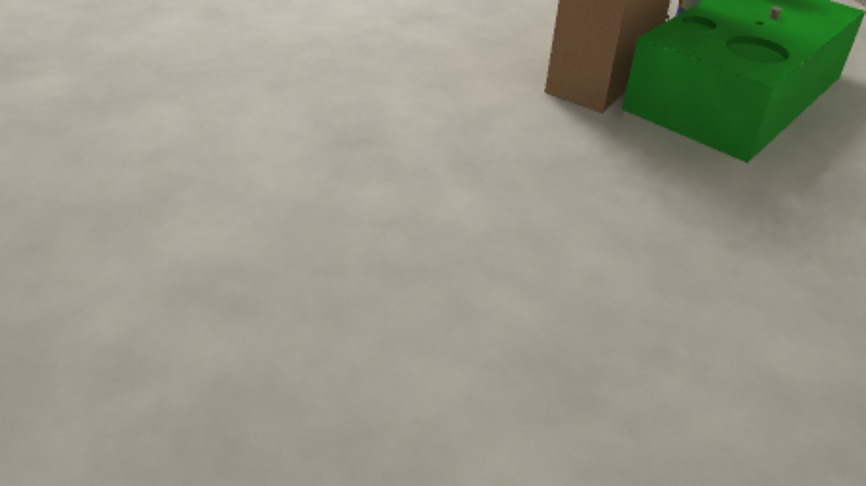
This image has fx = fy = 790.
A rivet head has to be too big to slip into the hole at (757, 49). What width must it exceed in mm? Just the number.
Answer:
42
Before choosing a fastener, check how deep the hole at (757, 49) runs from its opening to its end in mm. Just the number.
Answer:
6
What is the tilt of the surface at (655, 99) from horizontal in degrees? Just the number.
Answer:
90
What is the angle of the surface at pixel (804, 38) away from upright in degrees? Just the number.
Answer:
90
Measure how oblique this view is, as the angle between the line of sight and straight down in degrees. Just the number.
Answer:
50
